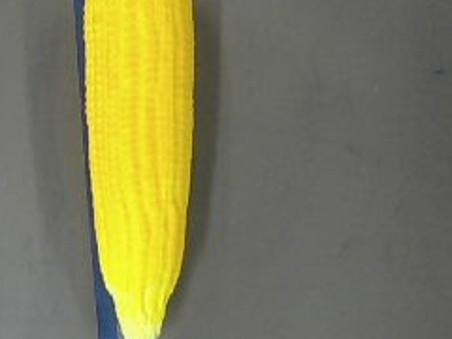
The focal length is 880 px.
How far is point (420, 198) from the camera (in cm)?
43.9
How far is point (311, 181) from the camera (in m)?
0.438
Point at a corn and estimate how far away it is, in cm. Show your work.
Position in the image: (138, 32)
Endpoints: (89, 148), (191, 148)
Span in the image = 191 − 89 = 102 px
Physical span ≈ 4.6 cm
Distance from the camera = focal length × physical span / span in the image = 880 × 4.6 / 102 = 39.7 cm
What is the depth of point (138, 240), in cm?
39.9
